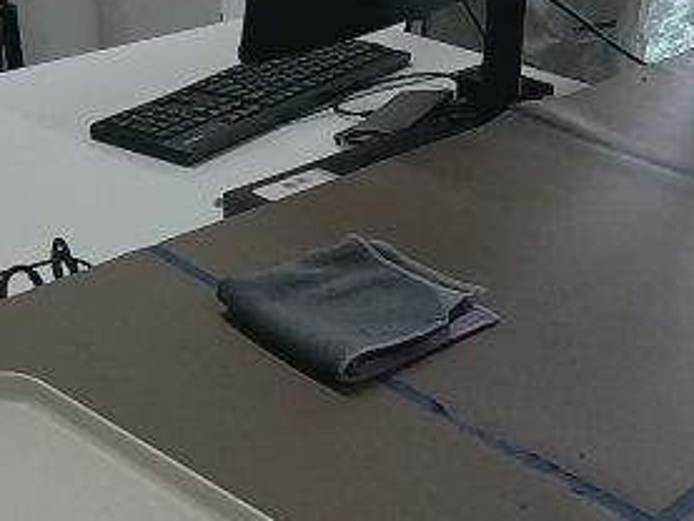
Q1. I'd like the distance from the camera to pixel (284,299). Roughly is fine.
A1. 70 centimetres.

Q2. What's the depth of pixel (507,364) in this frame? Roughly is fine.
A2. 67 centimetres.

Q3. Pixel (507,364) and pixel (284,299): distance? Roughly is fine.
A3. 14 centimetres.

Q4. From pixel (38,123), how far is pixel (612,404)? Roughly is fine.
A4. 86 centimetres.

